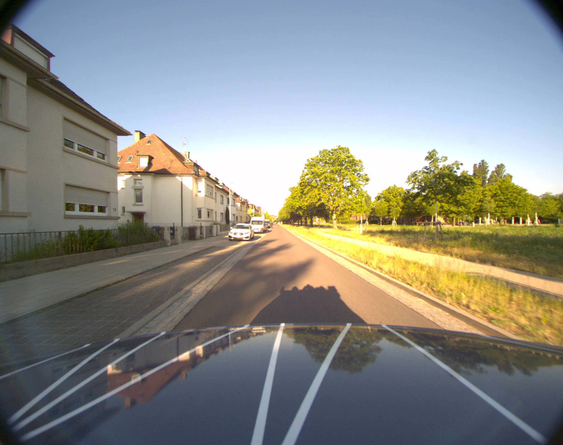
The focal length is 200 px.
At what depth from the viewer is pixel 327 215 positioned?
47023 millimetres

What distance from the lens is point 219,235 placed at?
73.6 ft

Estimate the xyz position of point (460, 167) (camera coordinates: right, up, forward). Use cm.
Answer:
(896, 289, 995)

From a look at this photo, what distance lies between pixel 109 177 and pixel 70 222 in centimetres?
336

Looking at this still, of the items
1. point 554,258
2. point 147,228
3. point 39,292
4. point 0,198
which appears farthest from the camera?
point 147,228

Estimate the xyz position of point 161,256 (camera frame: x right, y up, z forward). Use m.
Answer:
(-5.64, -1.49, 9.23)

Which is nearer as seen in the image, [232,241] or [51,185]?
[51,185]

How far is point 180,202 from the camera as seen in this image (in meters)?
22.3

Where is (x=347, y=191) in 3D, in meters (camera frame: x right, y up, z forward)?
(9.14, 4.68, 27.97)

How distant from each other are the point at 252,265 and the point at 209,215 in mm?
20187

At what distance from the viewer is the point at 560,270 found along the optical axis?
18.0 feet

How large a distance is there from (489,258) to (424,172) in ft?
21.9

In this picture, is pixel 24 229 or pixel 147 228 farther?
pixel 147 228

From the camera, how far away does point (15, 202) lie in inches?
265

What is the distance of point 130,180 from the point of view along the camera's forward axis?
21.5 meters

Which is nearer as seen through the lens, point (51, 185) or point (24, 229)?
point (24, 229)

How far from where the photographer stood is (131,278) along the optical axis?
5788 mm

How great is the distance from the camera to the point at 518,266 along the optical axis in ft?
19.7

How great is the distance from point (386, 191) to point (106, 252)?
218ft

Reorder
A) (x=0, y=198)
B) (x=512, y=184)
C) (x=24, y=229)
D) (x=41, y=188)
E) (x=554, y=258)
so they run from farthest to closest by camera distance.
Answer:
(x=512, y=184) > (x=41, y=188) > (x=554, y=258) > (x=24, y=229) > (x=0, y=198)

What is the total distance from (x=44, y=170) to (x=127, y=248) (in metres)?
4.40

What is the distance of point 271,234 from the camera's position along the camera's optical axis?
26564 mm

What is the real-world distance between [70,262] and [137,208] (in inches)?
708
